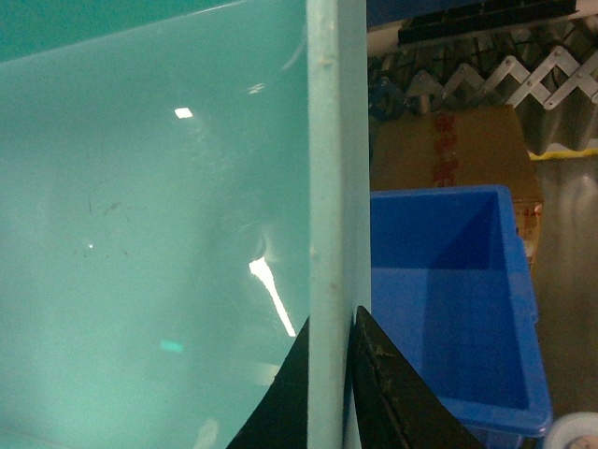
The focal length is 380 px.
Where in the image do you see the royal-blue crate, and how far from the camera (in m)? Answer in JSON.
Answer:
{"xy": [448, 280], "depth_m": 0.666}

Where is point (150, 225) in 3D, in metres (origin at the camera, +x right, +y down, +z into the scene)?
(-0.070, -0.002, 0.168)

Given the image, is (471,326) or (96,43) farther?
(471,326)

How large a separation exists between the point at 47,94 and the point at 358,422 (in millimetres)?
205

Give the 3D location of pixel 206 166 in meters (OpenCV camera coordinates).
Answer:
(-0.042, -0.027, 0.158)

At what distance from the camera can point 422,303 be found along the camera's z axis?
65.8 centimetres

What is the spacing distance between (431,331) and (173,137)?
564mm

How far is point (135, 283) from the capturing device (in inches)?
6.75

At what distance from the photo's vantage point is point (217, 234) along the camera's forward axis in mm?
157

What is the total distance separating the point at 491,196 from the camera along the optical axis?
0.552 metres

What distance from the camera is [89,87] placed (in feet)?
0.577

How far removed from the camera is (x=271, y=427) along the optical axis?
0.202 feet

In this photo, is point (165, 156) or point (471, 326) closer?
point (165, 156)

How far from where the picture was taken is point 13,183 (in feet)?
0.656

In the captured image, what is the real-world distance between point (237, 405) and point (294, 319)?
4.6 cm

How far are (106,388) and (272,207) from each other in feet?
0.398

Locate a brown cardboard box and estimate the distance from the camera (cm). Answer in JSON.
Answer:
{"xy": [448, 150], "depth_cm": 94.3}

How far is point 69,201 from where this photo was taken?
0.184 m
